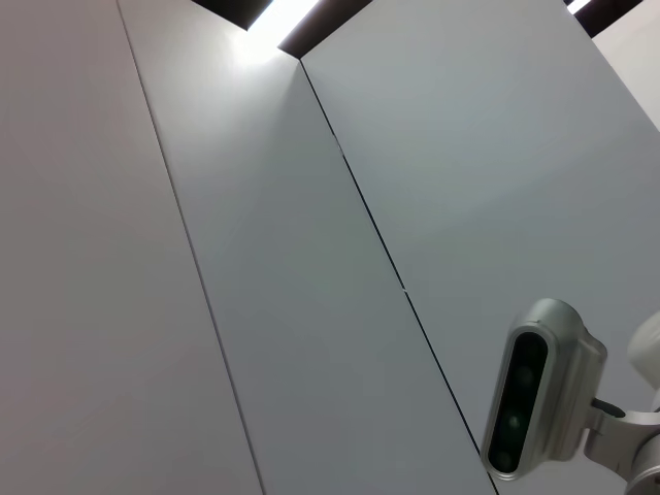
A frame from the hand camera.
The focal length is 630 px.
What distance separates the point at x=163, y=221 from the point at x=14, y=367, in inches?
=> About 8.5 inches, straight-line.
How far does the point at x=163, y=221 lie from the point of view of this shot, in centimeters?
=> Roughly 59.6 centimeters.
